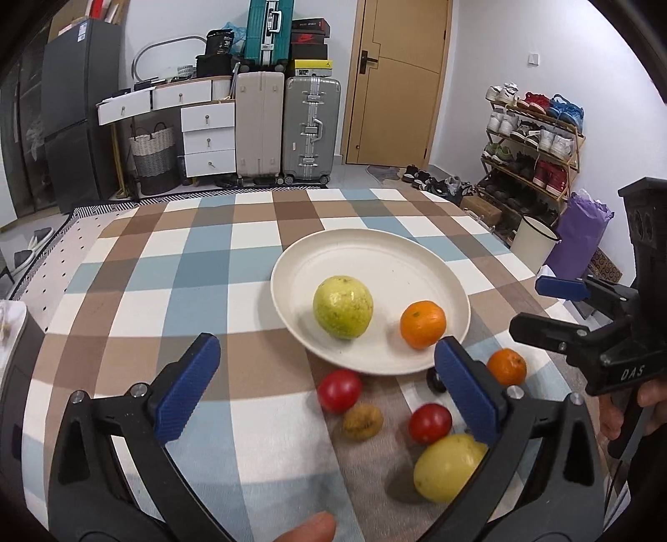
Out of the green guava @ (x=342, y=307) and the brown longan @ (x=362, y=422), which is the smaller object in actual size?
brown longan
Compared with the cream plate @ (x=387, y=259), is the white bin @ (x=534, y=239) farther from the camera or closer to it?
farther
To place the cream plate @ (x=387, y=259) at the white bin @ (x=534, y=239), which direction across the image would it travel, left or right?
right
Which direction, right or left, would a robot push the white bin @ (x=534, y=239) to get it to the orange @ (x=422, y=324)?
left
